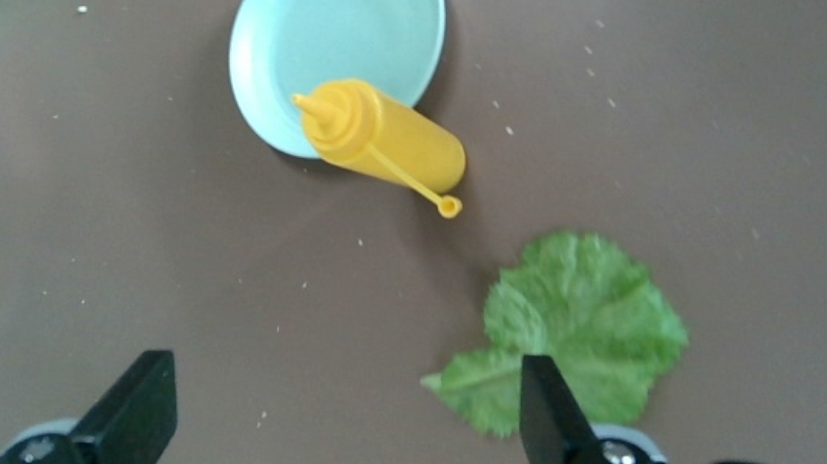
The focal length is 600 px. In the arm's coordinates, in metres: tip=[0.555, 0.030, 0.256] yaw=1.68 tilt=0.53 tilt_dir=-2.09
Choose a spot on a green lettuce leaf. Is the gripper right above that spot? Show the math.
Green lettuce leaf: at (579, 326)
Spot straight below the gripper: (538, 305)
Offset right in the picture ≈ 0.025 m
Offset up in the picture ≈ -0.014 m
Picture right, in the arm's axes = (cos(yaw), sin(yaw)) = (cos(1.68), sin(1.68)) = (-0.109, 0.994)
Picture up, in the arm's axes = (-sin(yaw), cos(yaw)) = (-0.994, -0.109)
Move = offset right × picture right + offset up × picture up = 0.025 × (-0.109, 0.994) + (-0.014) × (-0.994, -0.109) = (0.011, 0.026) m
Goal = tip + move = (0.555, 0.030) + (0.011, 0.026) = (0.566, 0.056) m
Distance to move = √(0.011² + 0.026²) = 0.028 m
Lined up (within 0.02 m)? 0.028 ≥ 0.02, so no
